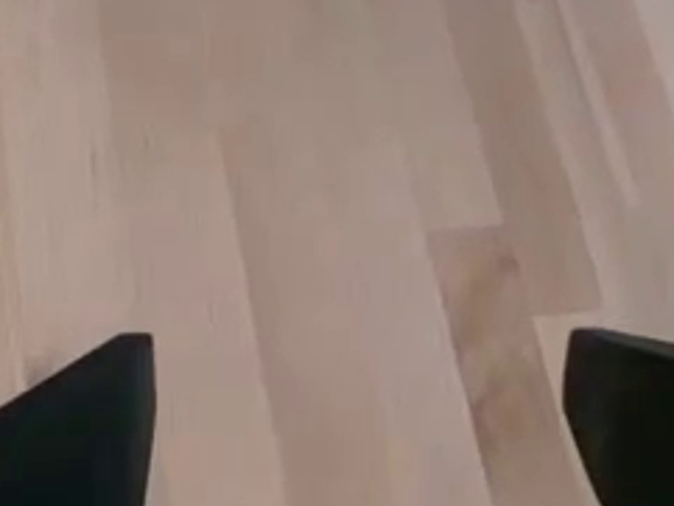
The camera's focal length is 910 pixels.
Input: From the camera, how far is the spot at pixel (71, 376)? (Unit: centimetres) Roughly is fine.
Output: About 9 cm
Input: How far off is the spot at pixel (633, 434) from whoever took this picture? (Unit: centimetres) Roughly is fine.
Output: About 9 cm
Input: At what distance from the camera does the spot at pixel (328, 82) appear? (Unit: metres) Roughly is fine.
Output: About 0.44 m
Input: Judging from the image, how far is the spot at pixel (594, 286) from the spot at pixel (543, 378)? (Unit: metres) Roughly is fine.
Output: About 0.06 m
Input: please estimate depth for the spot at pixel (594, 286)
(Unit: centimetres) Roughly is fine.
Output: About 47 cm
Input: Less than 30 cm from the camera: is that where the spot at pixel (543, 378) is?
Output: Nope
